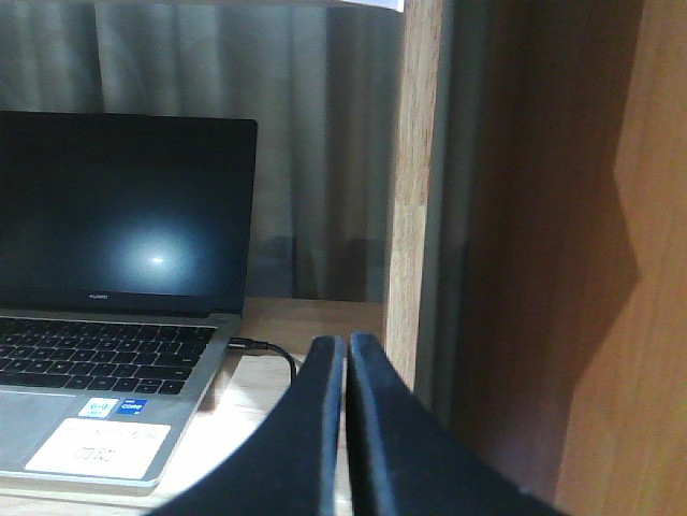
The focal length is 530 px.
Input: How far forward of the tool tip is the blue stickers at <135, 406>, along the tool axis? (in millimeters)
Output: 234 mm
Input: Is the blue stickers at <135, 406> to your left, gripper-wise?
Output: Yep
